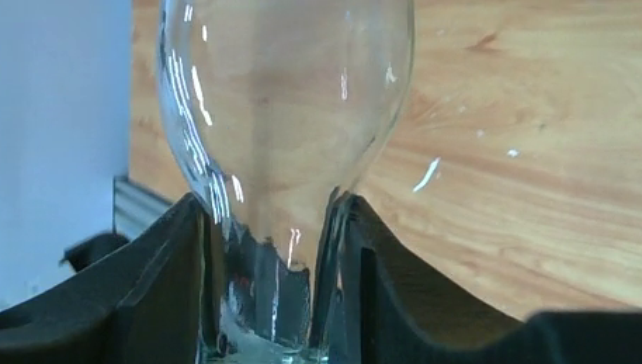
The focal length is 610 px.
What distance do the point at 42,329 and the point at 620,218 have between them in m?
0.322

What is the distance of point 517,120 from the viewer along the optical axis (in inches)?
14.53

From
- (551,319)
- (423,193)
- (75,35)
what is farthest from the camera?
(75,35)

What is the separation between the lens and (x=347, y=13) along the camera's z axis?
11.5cm

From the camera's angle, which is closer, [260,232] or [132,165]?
[260,232]

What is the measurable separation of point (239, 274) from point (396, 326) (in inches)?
1.99

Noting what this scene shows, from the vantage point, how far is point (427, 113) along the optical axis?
0.424 metres

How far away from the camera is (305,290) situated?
0.114 m

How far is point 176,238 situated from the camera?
109 mm

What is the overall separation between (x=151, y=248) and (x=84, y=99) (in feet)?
2.692

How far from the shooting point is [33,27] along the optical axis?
0.787 m

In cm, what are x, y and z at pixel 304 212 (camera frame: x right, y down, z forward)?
(-0.3, 0.6, 11.5)

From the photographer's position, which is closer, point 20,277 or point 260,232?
point 260,232

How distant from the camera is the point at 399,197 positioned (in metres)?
0.454

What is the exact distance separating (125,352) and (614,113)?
312 mm

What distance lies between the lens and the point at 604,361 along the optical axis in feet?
0.110

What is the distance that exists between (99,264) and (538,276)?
32.2 centimetres

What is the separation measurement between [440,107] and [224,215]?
321 millimetres

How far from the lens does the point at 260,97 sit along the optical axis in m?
0.112

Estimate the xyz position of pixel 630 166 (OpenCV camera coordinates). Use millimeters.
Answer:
(161, -9, 321)

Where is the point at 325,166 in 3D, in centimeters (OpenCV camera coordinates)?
(0.1, -0.3, 11.5)

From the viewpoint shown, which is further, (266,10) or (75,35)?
(75,35)

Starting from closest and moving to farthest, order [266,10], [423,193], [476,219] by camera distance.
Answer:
[266,10], [476,219], [423,193]
